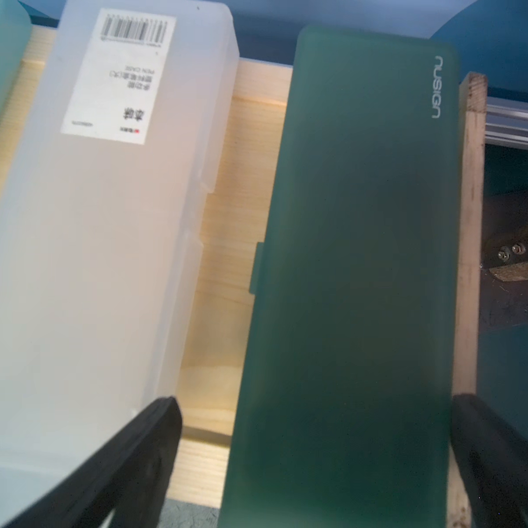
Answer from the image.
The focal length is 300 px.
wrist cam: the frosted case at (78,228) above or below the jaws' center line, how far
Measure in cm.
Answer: 4.4 centimeters up
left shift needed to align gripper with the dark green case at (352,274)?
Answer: No
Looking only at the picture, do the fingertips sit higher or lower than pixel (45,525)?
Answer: Higher
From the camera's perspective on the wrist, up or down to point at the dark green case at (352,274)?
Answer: Up
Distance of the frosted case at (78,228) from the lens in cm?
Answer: ~11.5 centimeters
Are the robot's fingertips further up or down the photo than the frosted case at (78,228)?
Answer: Down
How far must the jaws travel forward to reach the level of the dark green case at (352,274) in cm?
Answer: ~3.2 centimeters
